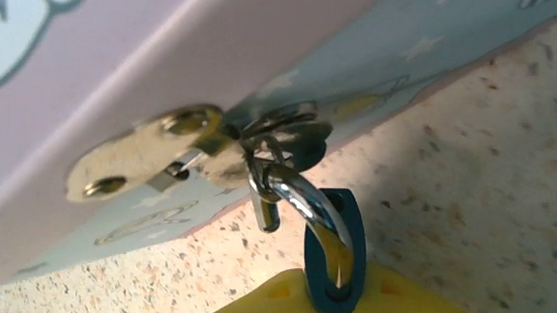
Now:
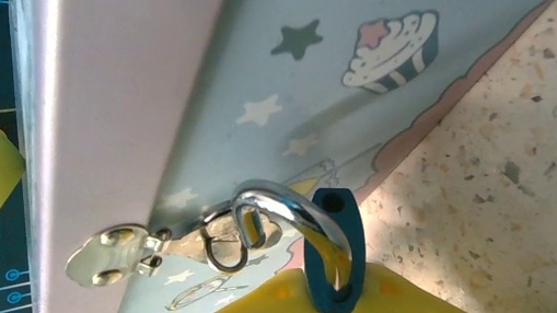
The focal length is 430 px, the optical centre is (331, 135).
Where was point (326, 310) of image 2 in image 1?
on the gripper
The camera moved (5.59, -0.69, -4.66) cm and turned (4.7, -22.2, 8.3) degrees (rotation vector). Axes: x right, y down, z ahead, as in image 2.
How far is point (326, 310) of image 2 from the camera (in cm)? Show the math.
Match in image 1: it moves with the camera, so can't triangulate
Estimated depth ≈ 7.3 cm
